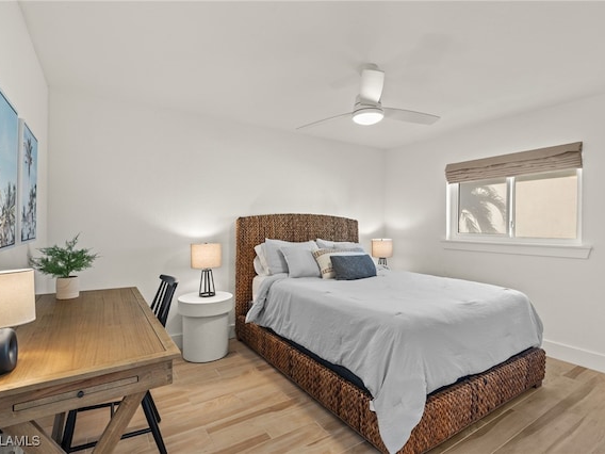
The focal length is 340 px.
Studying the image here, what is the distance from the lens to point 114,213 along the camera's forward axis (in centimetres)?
329

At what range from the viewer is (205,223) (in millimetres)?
3758

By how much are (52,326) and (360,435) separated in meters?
1.83

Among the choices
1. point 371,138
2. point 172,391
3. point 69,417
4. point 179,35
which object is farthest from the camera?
point 371,138

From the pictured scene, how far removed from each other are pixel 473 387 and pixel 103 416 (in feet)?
8.12

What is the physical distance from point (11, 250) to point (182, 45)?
62.8 inches

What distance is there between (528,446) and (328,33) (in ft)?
9.12

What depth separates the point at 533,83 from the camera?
2794 mm

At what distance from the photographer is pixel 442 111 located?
11.4ft

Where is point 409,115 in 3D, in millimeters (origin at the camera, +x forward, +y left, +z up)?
(2686, -855, 889)

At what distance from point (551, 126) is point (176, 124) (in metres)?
3.84

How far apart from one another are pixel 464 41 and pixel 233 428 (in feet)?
9.53

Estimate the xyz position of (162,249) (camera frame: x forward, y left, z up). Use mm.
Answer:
(3518, 1447, -236)

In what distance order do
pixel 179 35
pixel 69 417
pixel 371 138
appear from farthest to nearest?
pixel 371 138 → pixel 179 35 → pixel 69 417

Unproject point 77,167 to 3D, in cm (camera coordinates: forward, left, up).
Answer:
(313, 207, 54)

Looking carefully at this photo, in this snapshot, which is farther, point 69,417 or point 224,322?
point 224,322

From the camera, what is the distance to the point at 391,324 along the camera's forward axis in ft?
6.54

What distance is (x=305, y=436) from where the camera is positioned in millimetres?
2111

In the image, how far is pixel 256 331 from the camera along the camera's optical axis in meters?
3.40

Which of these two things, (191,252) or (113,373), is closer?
(113,373)

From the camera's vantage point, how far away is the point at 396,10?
185 cm

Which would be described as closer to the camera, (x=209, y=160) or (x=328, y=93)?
(x=328, y=93)

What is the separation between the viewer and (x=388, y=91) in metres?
2.97
